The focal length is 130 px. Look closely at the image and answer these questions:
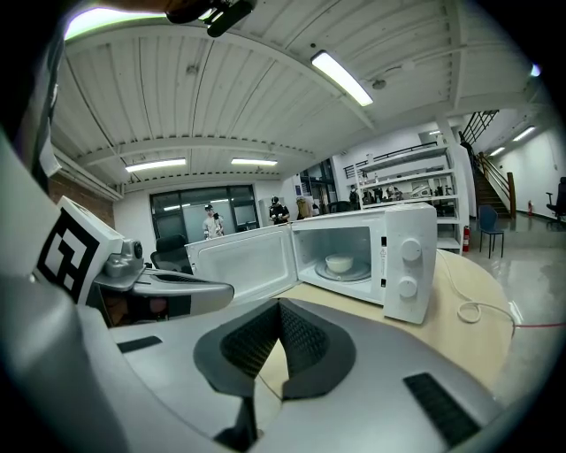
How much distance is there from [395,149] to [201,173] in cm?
631.2

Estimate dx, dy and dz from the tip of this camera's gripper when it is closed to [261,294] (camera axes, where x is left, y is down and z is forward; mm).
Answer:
(64, 166, 353)

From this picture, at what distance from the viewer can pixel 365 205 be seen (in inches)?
103.42

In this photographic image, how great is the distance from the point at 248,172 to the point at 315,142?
2.453 m

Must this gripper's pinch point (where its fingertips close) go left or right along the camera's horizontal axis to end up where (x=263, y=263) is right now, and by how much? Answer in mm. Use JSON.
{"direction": "left", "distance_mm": 57}

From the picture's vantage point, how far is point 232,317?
7.1 cm

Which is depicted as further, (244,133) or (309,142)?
(309,142)

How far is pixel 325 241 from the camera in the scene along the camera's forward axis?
65.4 cm

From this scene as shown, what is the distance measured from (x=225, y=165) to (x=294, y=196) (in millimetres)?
2854

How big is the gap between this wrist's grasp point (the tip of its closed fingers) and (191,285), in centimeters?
8.1

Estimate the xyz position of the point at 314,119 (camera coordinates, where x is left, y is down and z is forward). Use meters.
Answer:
(-0.659, -2.249, 2.130)

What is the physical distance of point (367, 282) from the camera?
35.2cm

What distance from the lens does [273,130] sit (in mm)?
2353

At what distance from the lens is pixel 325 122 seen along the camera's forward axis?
2.235 m

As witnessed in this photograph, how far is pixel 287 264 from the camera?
0.515 m

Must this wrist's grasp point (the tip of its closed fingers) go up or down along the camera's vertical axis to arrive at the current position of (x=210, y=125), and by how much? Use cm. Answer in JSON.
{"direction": "up", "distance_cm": 194.0}

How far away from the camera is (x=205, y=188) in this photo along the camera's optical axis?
401.1 centimetres

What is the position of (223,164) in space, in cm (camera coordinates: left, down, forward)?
(163.2, -197.9, 337.2)

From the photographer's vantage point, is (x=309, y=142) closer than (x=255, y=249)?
No

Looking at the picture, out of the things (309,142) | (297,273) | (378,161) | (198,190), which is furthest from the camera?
(198,190)

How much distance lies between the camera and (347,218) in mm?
321

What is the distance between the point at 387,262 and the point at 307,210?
5.011 metres

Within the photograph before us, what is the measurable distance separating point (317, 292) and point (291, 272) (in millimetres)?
129

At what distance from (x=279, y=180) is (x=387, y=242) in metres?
5.206

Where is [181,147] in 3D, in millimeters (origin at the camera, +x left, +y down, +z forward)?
(1807, -1580, 1857)

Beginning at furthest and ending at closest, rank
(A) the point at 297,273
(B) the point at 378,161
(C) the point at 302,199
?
(C) the point at 302,199, (B) the point at 378,161, (A) the point at 297,273

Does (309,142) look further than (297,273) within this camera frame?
Yes
